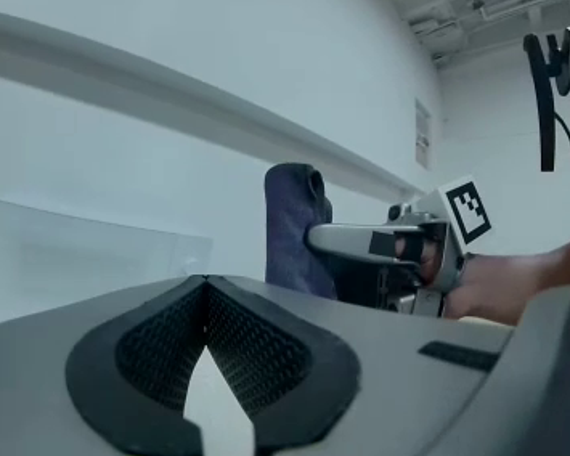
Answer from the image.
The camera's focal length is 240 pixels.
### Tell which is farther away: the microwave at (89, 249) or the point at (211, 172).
That's the point at (211, 172).

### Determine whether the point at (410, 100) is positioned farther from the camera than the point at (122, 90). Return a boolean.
true

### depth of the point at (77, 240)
The depth is 34.0 centimeters.

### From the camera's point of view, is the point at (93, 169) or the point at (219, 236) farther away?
Looks like the point at (219, 236).

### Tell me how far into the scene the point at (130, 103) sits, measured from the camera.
I'd say 66.1 centimeters.

